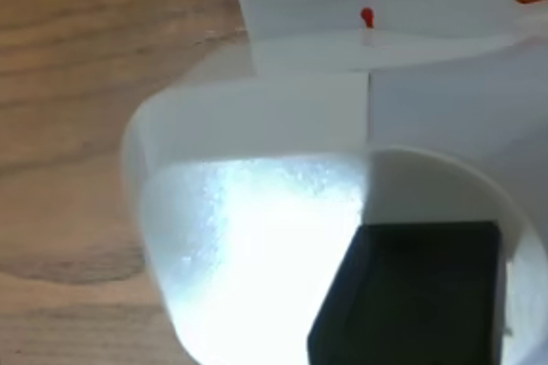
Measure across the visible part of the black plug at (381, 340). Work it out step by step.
Physical span ≈ 1.7 cm
Edges: (308, 340), (499, 340)
Span in the image = 499 - 308 = 191 px
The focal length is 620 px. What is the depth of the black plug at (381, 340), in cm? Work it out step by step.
Distance = focal length · physical span / span in the image = 620 · 1.7 / 191 = 5.5 cm
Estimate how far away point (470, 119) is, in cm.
7.0
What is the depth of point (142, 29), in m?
0.141
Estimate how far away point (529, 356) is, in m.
0.074
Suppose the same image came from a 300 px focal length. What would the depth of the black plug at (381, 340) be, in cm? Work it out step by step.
Distance = focal length · physical span / span in the image = 300 · 1.7 / 191 = 2.7 cm
